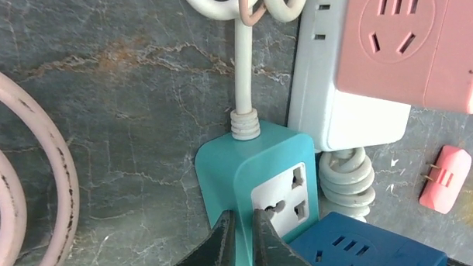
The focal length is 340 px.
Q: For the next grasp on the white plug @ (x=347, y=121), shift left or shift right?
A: Right
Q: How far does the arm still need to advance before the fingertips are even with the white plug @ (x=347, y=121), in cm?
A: 4.9cm
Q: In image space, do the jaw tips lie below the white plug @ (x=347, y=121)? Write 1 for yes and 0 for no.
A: 1
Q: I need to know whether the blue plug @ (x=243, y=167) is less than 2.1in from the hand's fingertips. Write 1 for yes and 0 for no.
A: 1
